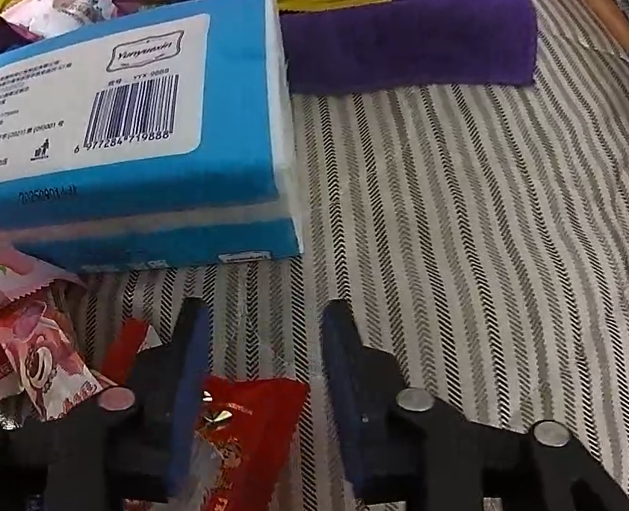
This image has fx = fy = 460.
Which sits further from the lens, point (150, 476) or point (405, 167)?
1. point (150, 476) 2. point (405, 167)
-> 2
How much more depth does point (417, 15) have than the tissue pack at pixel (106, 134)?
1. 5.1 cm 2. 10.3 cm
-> 1
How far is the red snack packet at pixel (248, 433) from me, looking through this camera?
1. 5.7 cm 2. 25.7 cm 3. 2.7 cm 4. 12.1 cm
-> 4
